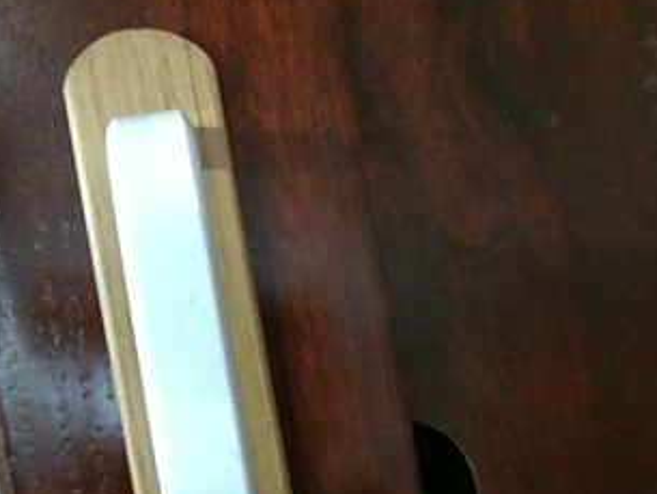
**Next, the distance between the handle seen at x=194, y=475 and the spot at x=278, y=52. (in inches) Round it.**
~3 inches

**For the log: distance between the spot at x=477, y=124 and the spot at x=138, y=104? (in inches) Round it.**
It comes to 3 inches.

**Please tell me the depth of the handle seen at x=194, y=475 as seen from the camera. (in inches) Round it.**
Estimated at 5 inches.

**How far off is the spot at x=278, y=52 from whoever took this picture? (in inches) Round it.**
It's 7 inches away.

**camera to the spot at x=78, y=16 distance pls
(in inches) Round it.**
Around 7 inches.

